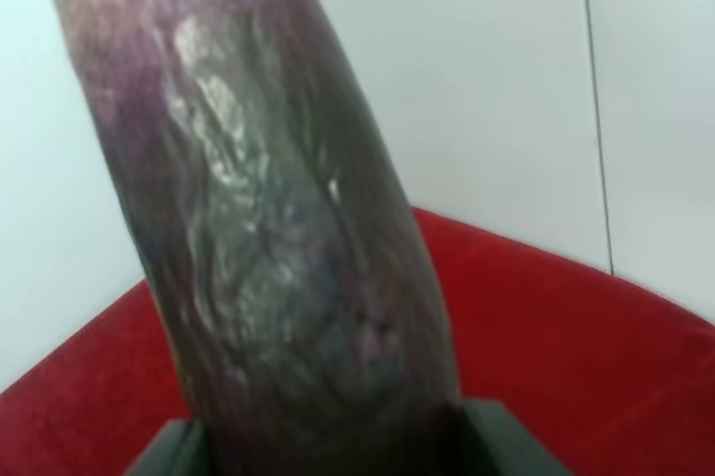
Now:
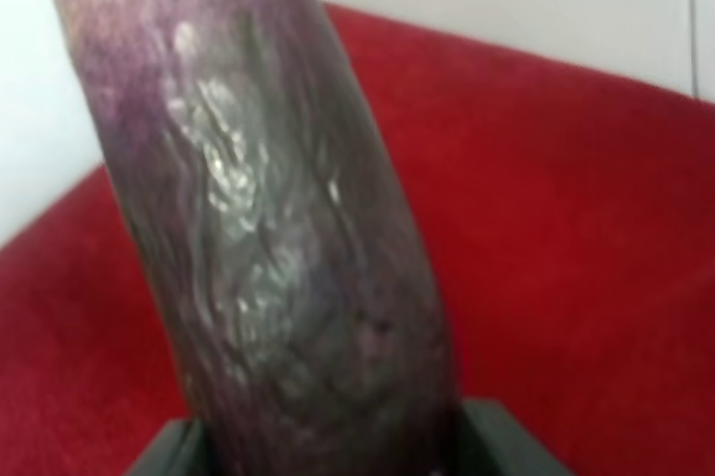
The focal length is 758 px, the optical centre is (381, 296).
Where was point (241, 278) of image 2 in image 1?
moved
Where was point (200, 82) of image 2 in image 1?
moved
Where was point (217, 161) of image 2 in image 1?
moved
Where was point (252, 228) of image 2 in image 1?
moved
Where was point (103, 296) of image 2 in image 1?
[112, 431]
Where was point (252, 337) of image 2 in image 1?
moved
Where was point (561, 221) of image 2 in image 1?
[509, 376]
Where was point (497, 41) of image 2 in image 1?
[454, 216]
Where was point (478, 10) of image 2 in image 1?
[439, 190]
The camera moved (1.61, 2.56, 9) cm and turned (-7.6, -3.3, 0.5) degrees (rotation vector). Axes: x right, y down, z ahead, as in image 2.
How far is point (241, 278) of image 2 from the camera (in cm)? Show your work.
Match in image 1: it moved, so can't triangulate
Depth ≈ 9.3 cm
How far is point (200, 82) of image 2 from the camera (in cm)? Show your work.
Match in image 1: it moved, so can't triangulate
Depth ≈ 8.8 cm
